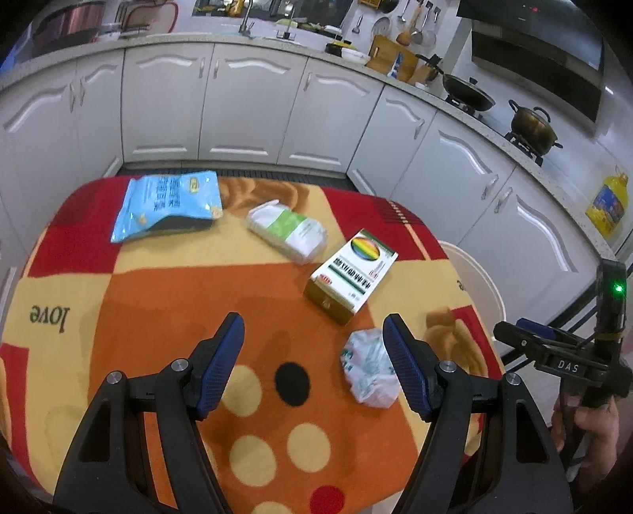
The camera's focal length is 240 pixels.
Say how far the medicine box located at <352, 276> is from the blanket located at <118, 284>. In millimetres, please.
Answer:
216 millimeters
Now find how far the spot at <288, 258> is from the white-and-green tissue pack located at <287, 231>. In millimetres, please.
Answer:
28 millimeters
Which one is more distant from the lens: the white-and-green tissue pack located at <287, 231> or the crumpled wrapper located at <371, 373>?
Answer:
the white-and-green tissue pack
Please identify which of the spot at <160, 429> and the medicine box located at <352, 276> is nearest the camera.
Answer:
the spot at <160, 429>
Guess how far the spot at <322, 359> is from the lens. In millimetres, please.
Answer:
185 millimeters
Find the distance between the blue snack bag located at <166, 203> and the camera. In millimetres, please.
Answer:
195 millimeters
From the camera, how far is the spot at <288, 258> in millimetres?
Answer:
246 millimeters
